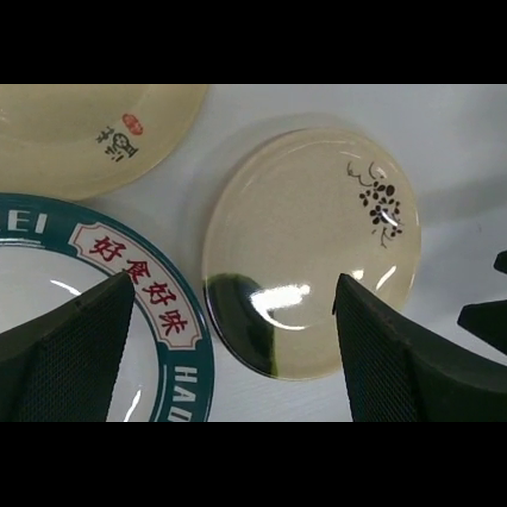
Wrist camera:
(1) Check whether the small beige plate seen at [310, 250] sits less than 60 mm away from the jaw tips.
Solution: no
